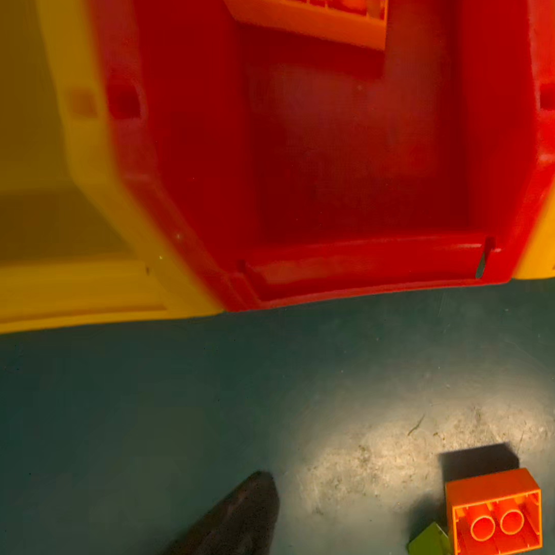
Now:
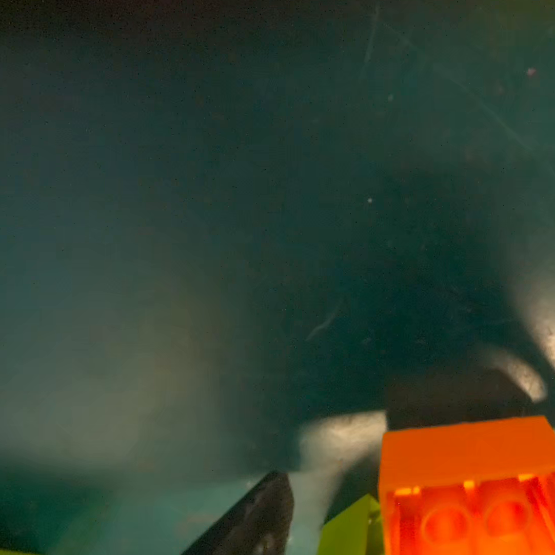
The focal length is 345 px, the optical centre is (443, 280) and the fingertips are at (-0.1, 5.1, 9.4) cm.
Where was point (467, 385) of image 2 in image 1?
[485, 454]
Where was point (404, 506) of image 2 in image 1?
[461, 518]
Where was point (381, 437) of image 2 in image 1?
[442, 486]
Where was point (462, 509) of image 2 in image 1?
[489, 517]
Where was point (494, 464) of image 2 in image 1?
[504, 491]
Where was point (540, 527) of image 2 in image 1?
[527, 525]
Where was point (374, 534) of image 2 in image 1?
[443, 542]
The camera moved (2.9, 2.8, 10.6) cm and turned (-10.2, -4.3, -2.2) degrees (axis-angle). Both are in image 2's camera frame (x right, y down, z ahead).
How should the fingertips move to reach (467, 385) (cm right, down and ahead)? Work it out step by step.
In image 1: (485, 454)
Lens distortion: small
Corrected for the turn = (485, 454) rotated by (10.2, 4.3, 2.2) degrees = (503, 386)
Disparity in x = 503 - 467 = 36 px
Pixels from centre = 503 - 443 = 60 px
Depth = (focal length * move right - pixels from centre * move ahead) / disparity = (345 * 2.9 - 60 * 10.6) / 36 = (1000.5 - 636) / 36 = 364.5 / 36 = 10.1 cm
Right of the camera: about 0.7 cm
Down from the camera: about 2.9 cm
From the fingertips = (right, down, depth) - fingertips = (0.7, 2.9, 10.1) - (-0.1, 5.1, 9.4) = (0.8, -2.2, 0.7) cm
Would the fingertips close on that exact spot? no
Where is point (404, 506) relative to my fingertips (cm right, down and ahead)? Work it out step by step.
In image 1: (461, 518)
Lens distortion: small
Corrected for the turn = (461, 518) rotated by (10.2, 4.3, 2.2) degrees = (477, 438)
Disparity in x = 477 - 404 = 73 px
Pixels from centre = 477 - 443 = 34 px
Depth = (focal length * move right - pixels from centre * move ahead) / disparity = (345 * 2.9 - 34 * 10.6) / 73 = (1000.5 - 360.4) / 73 = 640.1 / 73 = 8.8 cm
Right of the camera: about -1.0 cm
Down from the camera: about 5.3 cm
From the fingertips = (right, down, depth) - fingertips = (-1.0, 5.3, 8.8) - (-0.1, 5.1, 9.4) = (-0.9, 0.2, -0.6) cm
Would the fingertips close on that exact spot? yes
